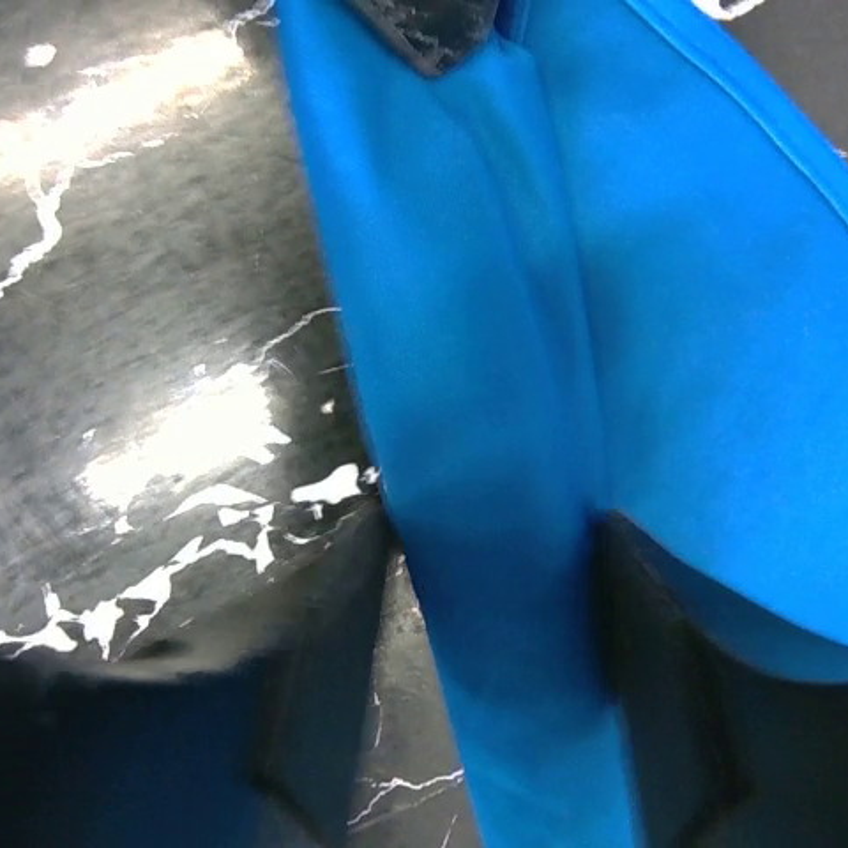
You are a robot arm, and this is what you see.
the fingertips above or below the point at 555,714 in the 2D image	above
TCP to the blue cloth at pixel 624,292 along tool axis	35 millimeters
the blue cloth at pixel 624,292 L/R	right
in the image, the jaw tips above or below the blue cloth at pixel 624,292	below
